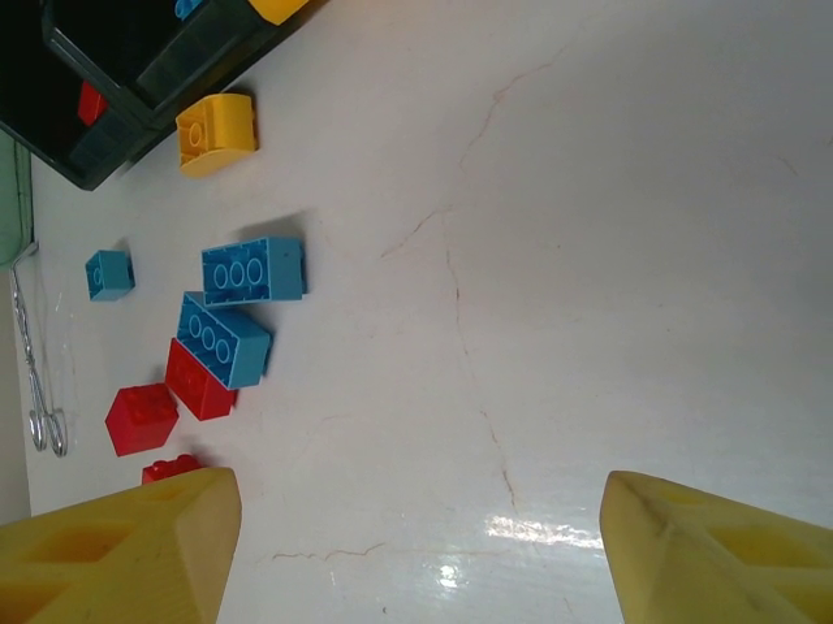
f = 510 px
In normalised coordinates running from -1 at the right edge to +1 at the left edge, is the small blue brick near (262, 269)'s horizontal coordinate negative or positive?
positive
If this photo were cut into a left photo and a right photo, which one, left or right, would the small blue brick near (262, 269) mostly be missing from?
right
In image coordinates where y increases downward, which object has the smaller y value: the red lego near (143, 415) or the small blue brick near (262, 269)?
the small blue brick
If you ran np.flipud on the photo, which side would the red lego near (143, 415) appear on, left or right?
left
